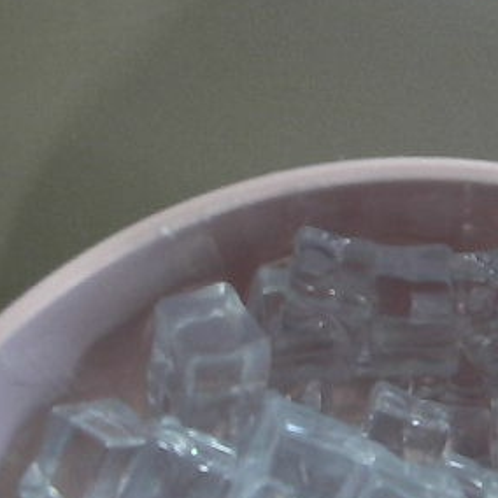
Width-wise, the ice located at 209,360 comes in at 26 mm.
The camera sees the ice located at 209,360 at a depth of 182 mm.
